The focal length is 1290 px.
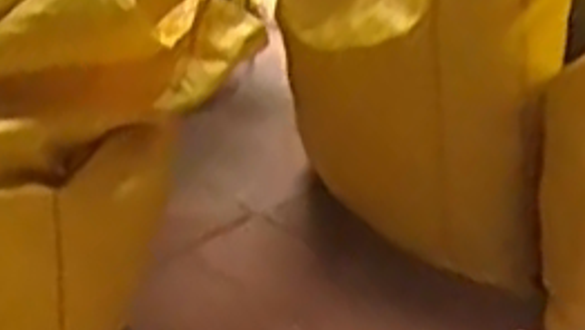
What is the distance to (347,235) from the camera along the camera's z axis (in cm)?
134.4

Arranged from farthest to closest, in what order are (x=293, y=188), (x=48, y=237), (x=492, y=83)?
(x=293, y=188) → (x=492, y=83) → (x=48, y=237)

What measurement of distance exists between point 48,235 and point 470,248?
45.5cm

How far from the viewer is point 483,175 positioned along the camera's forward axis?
4.226 ft

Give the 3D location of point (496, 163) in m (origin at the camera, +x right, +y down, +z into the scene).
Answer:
(0.197, -0.002, 1.285)

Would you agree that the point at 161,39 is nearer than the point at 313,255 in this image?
Yes

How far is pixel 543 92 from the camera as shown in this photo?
1.261 meters

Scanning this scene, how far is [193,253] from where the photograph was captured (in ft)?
4.323

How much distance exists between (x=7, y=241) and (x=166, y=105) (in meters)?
0.192

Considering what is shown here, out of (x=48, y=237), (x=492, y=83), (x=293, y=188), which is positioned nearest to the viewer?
(x=48, y=237)

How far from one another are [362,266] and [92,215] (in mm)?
345

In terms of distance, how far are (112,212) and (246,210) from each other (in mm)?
303

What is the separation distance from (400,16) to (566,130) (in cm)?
18.4

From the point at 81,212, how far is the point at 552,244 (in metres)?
0.454

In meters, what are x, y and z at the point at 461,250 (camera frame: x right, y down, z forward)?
(0.165, 0.085, 1.307)

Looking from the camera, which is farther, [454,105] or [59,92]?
[454,105]

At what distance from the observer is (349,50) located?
1.255 m

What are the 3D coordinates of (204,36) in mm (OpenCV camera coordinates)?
(-79, -116, 1160)

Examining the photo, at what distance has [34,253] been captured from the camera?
3.443ft

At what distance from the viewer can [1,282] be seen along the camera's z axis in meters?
1.055

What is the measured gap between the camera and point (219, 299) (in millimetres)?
1284

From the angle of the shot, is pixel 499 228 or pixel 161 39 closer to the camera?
pixel 161 39

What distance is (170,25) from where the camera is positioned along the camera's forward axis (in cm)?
112.9
